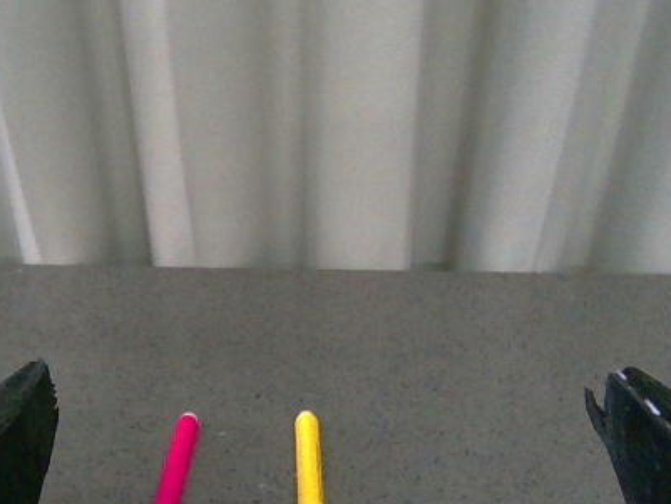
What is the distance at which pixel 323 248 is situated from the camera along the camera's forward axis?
67.0 cm

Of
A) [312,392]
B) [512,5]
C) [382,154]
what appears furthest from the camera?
[382,154]

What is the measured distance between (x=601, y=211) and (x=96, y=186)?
1.622 ft

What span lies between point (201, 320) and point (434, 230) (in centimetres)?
25.4

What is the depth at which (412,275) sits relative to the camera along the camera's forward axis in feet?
2.123

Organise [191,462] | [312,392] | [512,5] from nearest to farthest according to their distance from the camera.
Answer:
[191,462], [312,392], [512,5]

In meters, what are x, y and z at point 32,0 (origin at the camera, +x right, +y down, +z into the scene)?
(-0.245, -0.204, 0.510)

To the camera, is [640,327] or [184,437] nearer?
[184,437]

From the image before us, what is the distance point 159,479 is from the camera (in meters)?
0.421

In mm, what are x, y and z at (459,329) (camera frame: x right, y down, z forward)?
(103, 65, 578)

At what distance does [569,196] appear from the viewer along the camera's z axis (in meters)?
0.642

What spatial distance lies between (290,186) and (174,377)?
0.229 m

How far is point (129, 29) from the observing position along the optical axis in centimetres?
52.9

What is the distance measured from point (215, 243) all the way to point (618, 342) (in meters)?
0.364

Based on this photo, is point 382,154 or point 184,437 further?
point 382,154

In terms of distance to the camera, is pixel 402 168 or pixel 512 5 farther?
pixel 402 168

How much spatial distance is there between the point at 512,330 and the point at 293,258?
0.233 m

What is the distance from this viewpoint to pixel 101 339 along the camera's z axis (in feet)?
1.775

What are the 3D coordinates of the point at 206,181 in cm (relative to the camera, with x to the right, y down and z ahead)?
(-11.8, -6.4, 60.0)

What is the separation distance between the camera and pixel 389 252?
664mm

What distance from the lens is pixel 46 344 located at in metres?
0.531

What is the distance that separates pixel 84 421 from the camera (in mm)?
461

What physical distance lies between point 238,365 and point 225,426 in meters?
0.064
